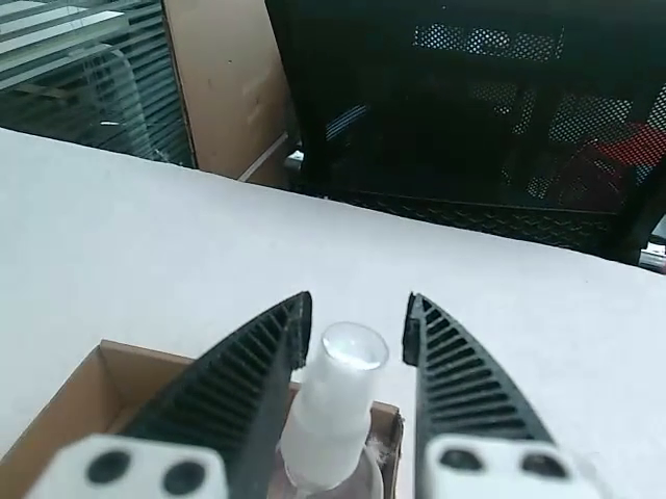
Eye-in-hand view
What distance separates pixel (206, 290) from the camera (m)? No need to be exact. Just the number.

0.38

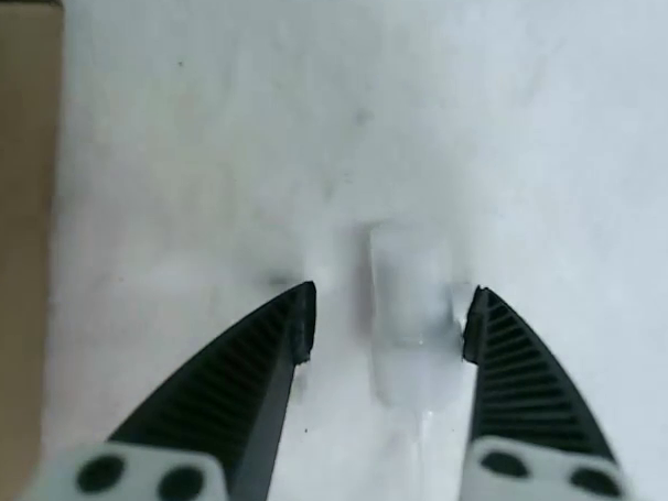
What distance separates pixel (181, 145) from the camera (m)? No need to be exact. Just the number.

0.14

